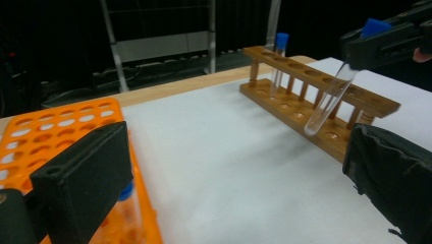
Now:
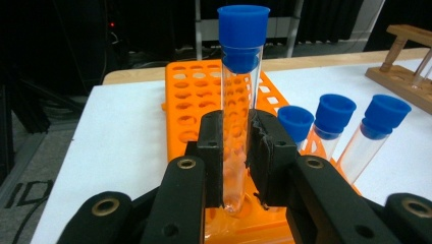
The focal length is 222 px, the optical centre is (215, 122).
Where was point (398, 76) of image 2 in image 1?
[262, 90]
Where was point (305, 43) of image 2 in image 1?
[228, 52]
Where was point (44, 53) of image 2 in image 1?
out of view
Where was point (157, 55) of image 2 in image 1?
[74, 83]
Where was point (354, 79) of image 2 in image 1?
[228, 97]
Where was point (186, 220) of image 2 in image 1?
on the gripper
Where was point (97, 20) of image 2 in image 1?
out of view
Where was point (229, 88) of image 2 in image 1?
moved
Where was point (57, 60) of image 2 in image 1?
out of view
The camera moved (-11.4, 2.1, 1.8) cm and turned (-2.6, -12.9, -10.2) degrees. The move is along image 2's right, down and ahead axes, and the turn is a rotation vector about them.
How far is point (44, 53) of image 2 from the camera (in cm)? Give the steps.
Match in image 1: out of view, so can't triangulate
Depth: about 107.8 cm
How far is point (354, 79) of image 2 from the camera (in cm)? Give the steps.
Match in image 1: (228, 97)
Lens distortion: small
Corrected for the turn = (228, 97) rotated by (2.6, 12.9, 10.2) degrees = (285, 93)
Shift in x = 285 - 354 = -69 px
Pixels from centre = 285 - 215 = 70 px
Depth = (focal length * move right - pixels from centre * move ahead) / shift = (222 * (-11.4) - 70 * 1.8) / (-69) = (-2530.8 - 126) / (-69) = -2656.8 / (-69) = 38.5 cm
